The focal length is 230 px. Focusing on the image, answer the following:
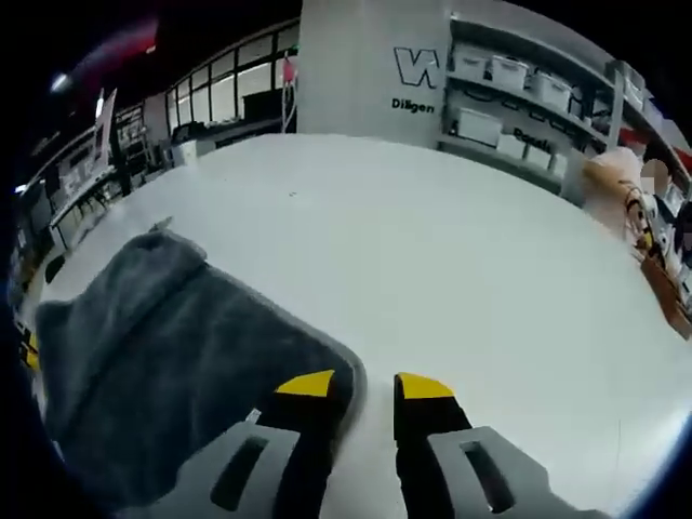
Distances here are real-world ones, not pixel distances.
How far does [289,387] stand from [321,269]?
132 mm

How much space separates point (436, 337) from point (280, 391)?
12.1 cm

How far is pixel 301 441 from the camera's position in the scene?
0.184 feet

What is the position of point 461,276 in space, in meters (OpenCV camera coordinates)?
(0.105, 0.009, 0.211)

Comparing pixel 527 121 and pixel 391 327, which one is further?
pixel 527 121

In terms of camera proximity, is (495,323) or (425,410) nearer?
(425,410)

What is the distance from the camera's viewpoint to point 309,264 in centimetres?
21.3

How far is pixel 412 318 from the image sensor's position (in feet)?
0.57

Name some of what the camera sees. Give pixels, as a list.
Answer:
- table (433, 249)
- towel (200, 362)

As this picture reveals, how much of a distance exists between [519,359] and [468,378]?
0.06m

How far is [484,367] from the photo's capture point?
0.461 feet

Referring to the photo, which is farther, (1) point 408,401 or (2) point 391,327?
(2) point 391,327

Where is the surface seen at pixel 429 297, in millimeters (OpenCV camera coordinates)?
(64, 27, 189)

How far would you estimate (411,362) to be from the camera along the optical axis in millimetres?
145

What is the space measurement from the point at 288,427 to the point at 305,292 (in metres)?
0.13

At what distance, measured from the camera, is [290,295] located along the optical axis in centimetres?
18.3

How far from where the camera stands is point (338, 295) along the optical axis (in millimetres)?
186

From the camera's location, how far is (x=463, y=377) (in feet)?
0.44
